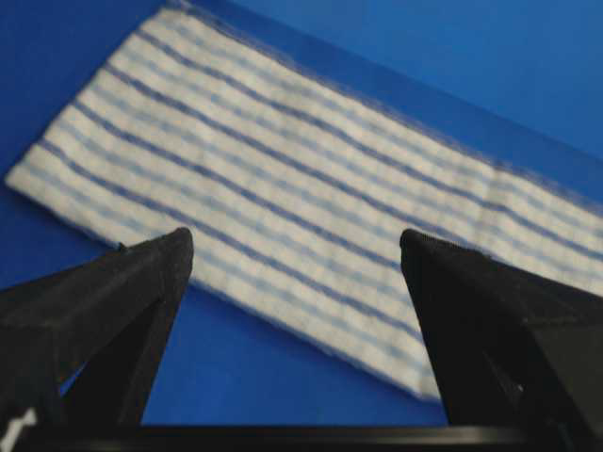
Could you estimate how far the point at (543, 282) is from the camera? Give it in centimetres. A rough figure will do. Number only. 11
Could you estimate how far the point at (343, 56) is from the camera? Give it in centimetres. A rough figure will do. Number only. 33
Could you estimate how far the point at (77, 72) is from the camera? Give it in centimetres. A rough figure will do. Number only. 30
Could you estimate how far the point at (486, 222) is from the camera? Give it in centimetres. A rough figure will do. Number only. 30
Could you estimate how far the point at (417, 99) is from the camera? Give it in centimetres. A rough figure will do. Number only. 32
Could you estimate how far the point at (30, 211) is from the camera? Give it in centimetres. A rough figure will do. Number only. 27
The point at (486, 222) is how far from the point at (136, 322)? Give it in centimetres. A rough figure will do. Number only. 21
distance camera the point at (136, 322)
Give it in centimetres. A rough figure will do. Number only. 14
